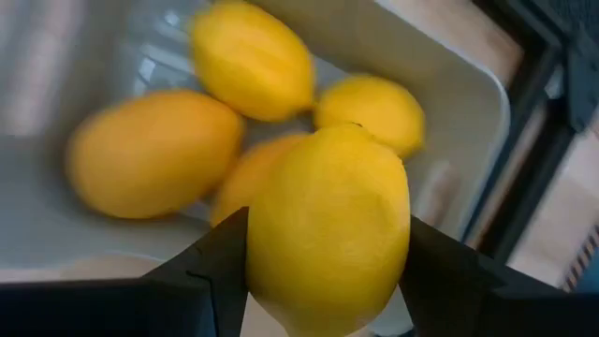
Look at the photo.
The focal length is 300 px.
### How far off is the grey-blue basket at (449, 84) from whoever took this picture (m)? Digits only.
0.162

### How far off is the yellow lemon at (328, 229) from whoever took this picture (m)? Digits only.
0.077

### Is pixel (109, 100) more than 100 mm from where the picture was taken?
Yes

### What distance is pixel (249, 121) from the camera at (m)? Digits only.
0.185

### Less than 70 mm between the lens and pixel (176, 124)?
No

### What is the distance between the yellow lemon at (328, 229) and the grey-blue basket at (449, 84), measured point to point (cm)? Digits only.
12.7

